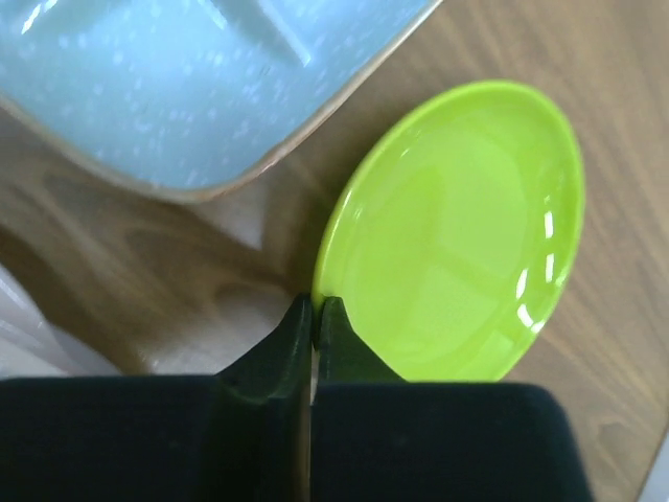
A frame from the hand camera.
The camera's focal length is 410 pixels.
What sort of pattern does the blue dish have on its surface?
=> It is sprinkled with small pale speckles.
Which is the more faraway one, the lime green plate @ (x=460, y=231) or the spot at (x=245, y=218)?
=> the lime green plate @ (x=460, y=231)
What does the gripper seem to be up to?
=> It seems to be gripping the green plate by its rim, either to pick it up or set it down.
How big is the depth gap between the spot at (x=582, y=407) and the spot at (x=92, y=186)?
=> 153 millimetres
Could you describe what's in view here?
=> A shiny lime green plate sits between the tips of a dark gripper, above a brown wood-grain surface. A light blue dish with a brownish rim is at the upper left, and something pale and shiny pokes in at the left edge.
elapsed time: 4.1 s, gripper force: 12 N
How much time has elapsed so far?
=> 4.1 seconds
